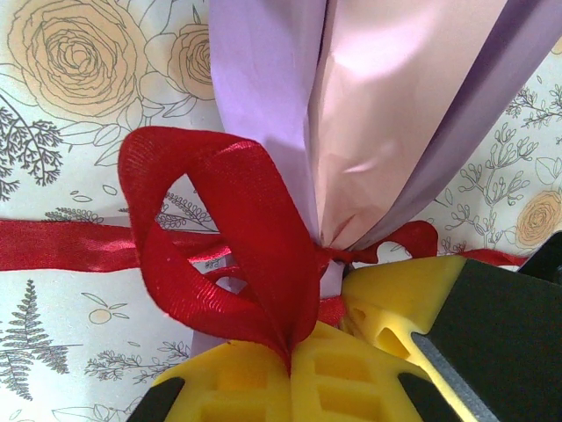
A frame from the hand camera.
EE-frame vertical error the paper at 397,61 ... 69 millimeters up
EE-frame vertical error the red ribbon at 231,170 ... 48 millimeters up
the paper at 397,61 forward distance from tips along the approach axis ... 19 millimeters
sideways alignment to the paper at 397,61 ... 25 millimeters right
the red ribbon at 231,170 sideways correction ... 13 millimeters left
